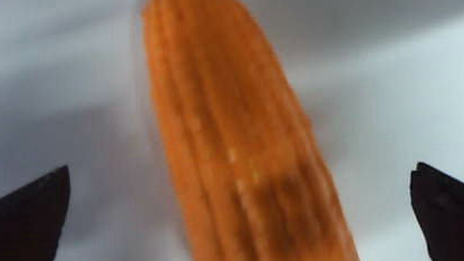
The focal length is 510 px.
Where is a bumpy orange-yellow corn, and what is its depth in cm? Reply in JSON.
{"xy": [274, 254], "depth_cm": 13.9}
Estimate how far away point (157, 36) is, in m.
0.152
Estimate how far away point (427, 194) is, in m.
0.112
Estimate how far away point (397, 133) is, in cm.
20.5
